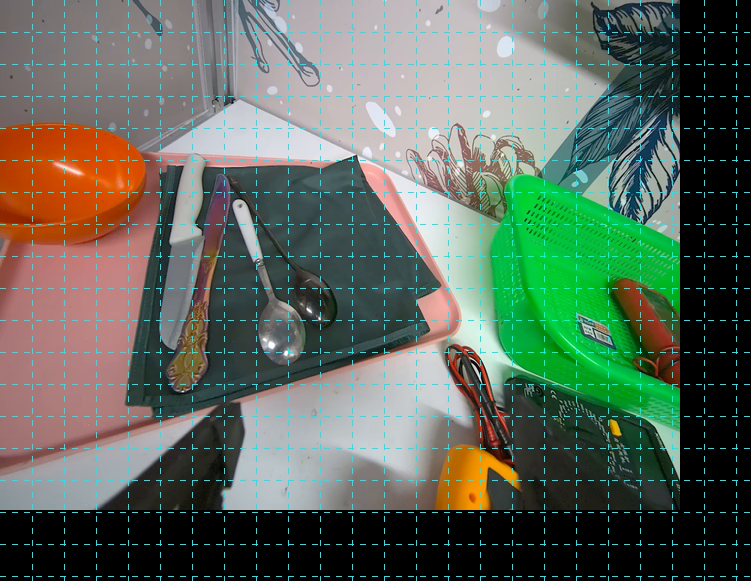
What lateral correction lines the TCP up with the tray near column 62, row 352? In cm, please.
22 to the left
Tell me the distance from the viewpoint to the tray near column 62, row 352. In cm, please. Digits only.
20
